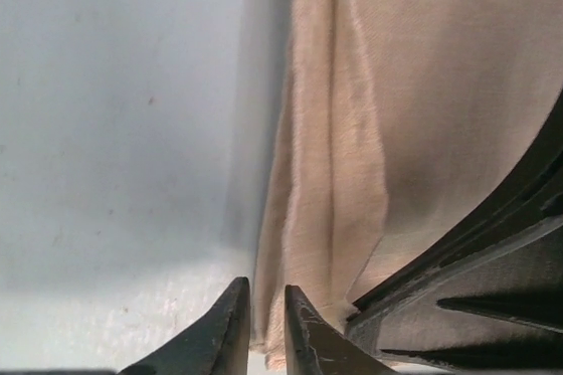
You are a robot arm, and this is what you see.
Q: Where's the cloth at (424, 80) relative to the claw, left or right?
A: right
Q: Give me the depth of the cloth at (424, 80). Answer in inches. No need to be exact. Leave out the unit.
A: 7
